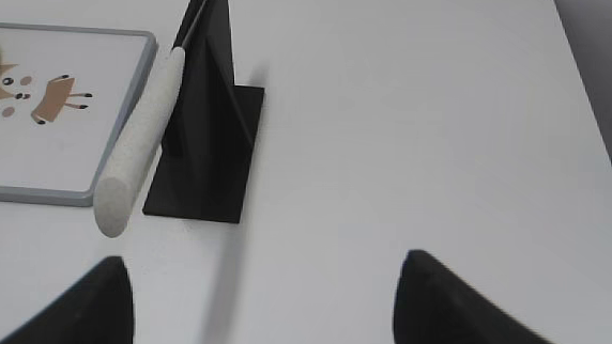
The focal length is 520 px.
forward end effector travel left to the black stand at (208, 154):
282 mm
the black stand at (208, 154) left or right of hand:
left
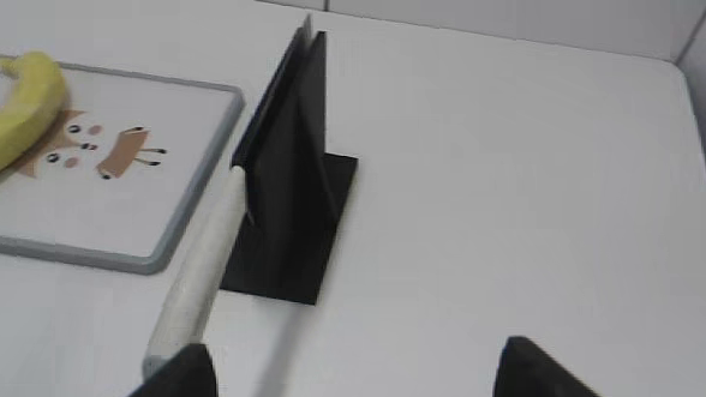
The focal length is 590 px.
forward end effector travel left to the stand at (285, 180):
272 mm
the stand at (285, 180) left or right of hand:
left
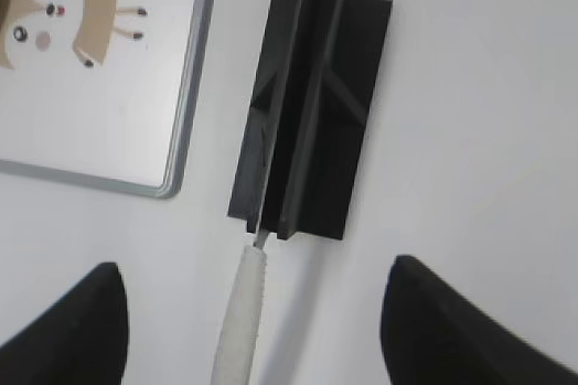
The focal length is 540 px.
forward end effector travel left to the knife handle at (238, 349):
69 mm
